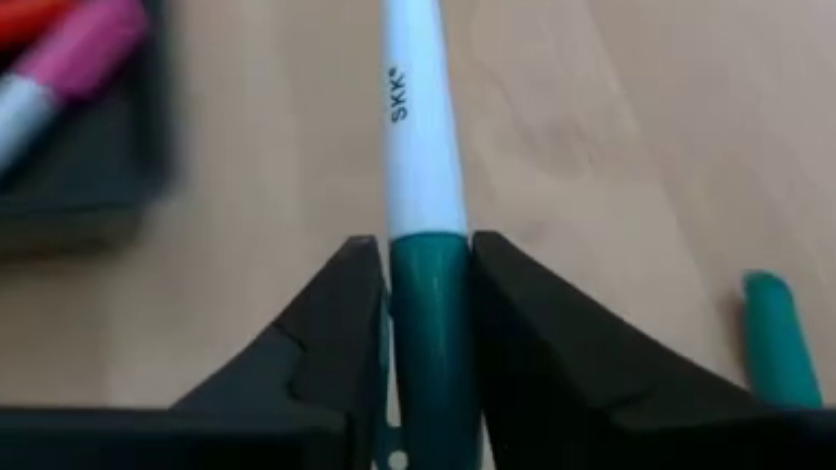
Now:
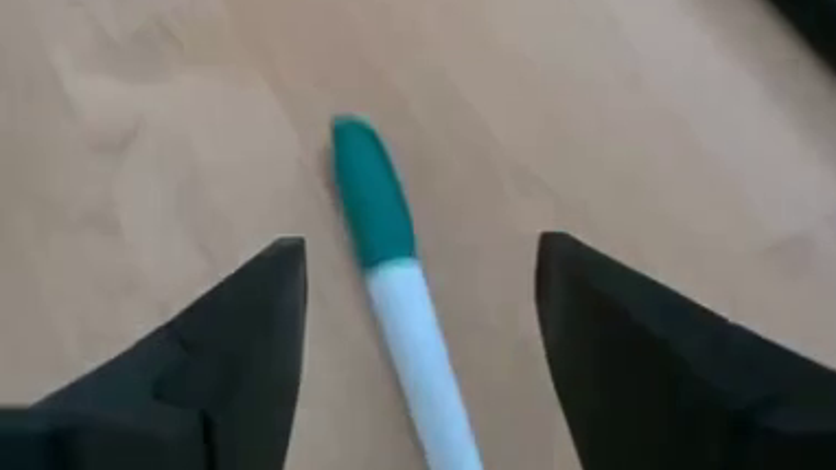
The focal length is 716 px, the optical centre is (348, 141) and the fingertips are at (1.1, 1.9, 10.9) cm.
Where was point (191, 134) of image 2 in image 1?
[596, 238]
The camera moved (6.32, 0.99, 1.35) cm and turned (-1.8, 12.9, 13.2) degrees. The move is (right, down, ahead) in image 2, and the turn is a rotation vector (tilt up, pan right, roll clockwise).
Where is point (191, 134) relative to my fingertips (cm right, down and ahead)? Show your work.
In image 1: (596, 238)
Lens distortion: small
With the camera's turn undone = (596, 238) rotated by (1.8, -12.9, -13.2) degrees = (439, 173)
Parallax in x = 439 − 191 = 248 px
Pixels from centre = 439 − 348 = 91 px
Depth = (focal length × move right − pixels from centre × move ahead) / parallax = (716 × 6.32 − 91 × 1.35) / 248 = (4525.12 − 122.85) / 248 = 4402.27 / 248 = 17.8 cm
Right of the camera = (x − centre x) × depth / focal length = (191 − 348) × 17.8 / 716 = -3.9 cm
Down from the camera = (y − centre y) × depth / focal length = (134 − 141) × 17.8 / 716 = -0.2 cm
From the fingertips = (right, down, depth) − fingertips = (-3.9, -0.2, 17.8) − (1.1, 1.9, 10.9) = (-5.0, -2.1, 6.9) cm
Would the fingertips close on that exact spot? no
